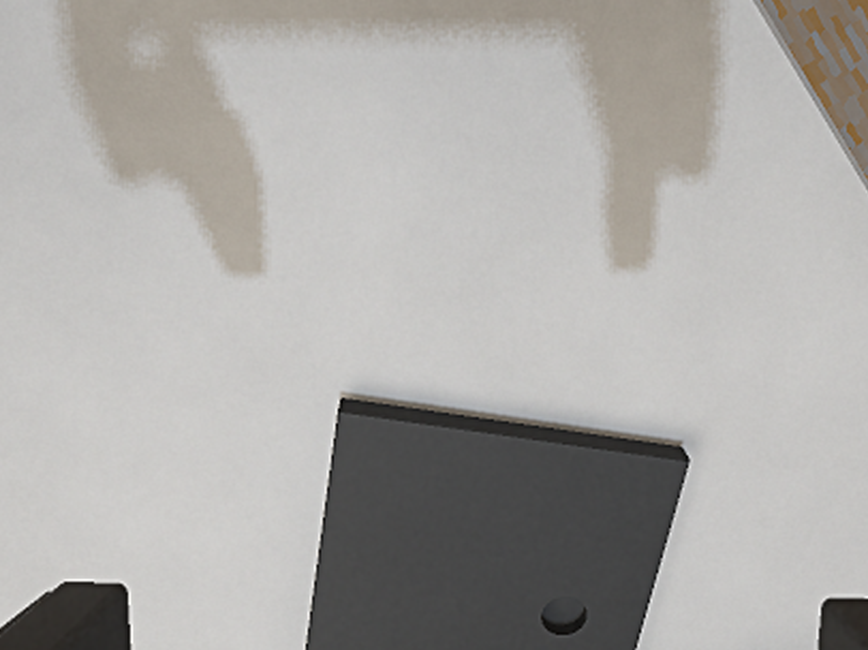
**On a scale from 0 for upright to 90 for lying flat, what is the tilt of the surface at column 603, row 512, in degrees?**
90 degrees

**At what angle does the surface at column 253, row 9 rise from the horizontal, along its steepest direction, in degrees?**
0 degrees

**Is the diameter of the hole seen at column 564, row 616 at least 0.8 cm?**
yep

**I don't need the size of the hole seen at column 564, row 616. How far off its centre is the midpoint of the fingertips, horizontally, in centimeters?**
8.4 cm

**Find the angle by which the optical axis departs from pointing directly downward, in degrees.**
18 degrees

